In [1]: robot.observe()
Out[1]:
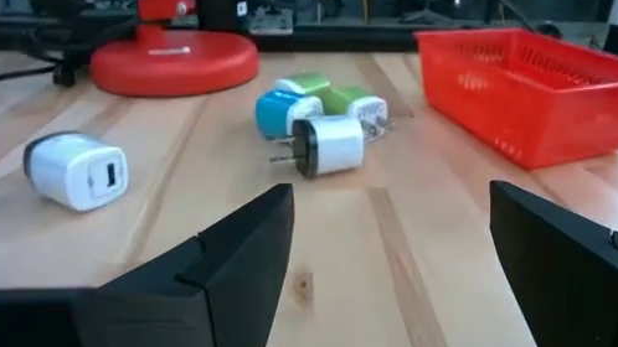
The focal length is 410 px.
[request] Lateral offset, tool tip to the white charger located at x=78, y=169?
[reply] Left 14.0 cm
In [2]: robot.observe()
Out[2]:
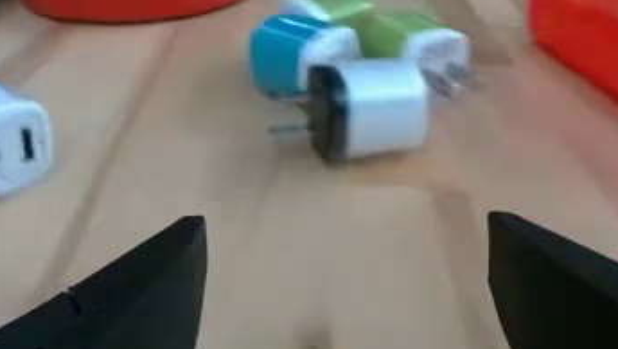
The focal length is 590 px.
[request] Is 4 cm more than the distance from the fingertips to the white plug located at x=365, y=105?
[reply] No
